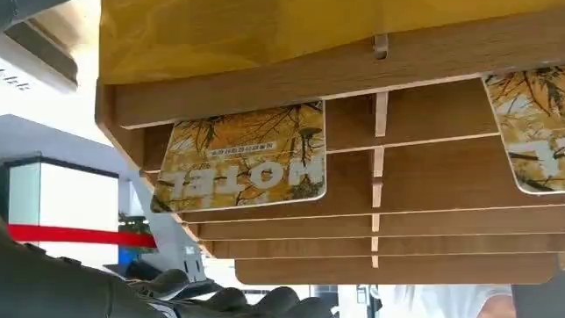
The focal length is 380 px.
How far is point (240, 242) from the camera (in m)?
0.242
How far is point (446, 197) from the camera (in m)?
0.168
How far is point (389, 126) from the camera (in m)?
0.136
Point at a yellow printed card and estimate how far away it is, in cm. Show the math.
Location: (245, 159)
Edge pixels: (161, 168), (324, 149)
Span in pixels = √((324 - 161)² + (168 - 149)²) = 164 px
Actual span ≈ 5.3 cm
Distance = focal length × actual span / span in pixels = 380 × 5.3 / 164 = 12.3 cm
